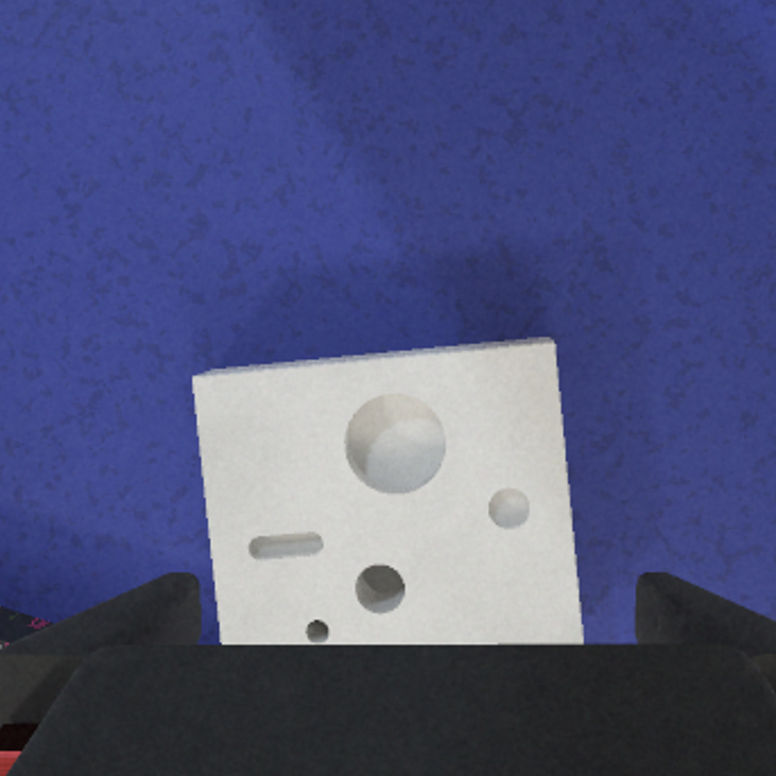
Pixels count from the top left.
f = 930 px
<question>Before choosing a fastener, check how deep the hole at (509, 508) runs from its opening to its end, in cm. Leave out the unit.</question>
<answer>0.3</answer>
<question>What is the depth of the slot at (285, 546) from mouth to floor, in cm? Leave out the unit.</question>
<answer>0.3</answer>
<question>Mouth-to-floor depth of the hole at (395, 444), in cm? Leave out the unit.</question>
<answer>0.8</answer>
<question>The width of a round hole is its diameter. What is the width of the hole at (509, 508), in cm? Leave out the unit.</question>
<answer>1.0</answer>
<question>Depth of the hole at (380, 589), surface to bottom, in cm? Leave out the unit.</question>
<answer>1.5</answer>
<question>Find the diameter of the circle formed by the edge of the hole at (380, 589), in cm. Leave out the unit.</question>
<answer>1.3</answer>
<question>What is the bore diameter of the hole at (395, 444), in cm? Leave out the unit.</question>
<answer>2.6</answer>
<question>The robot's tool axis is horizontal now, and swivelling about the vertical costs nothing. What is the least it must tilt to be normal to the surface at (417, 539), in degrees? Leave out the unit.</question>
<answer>90</answer>
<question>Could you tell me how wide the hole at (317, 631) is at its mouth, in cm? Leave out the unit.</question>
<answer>0.6</answer>
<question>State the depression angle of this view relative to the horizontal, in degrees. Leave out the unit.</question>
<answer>82</answer>
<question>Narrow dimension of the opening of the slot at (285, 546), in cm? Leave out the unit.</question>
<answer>0.6</answer>
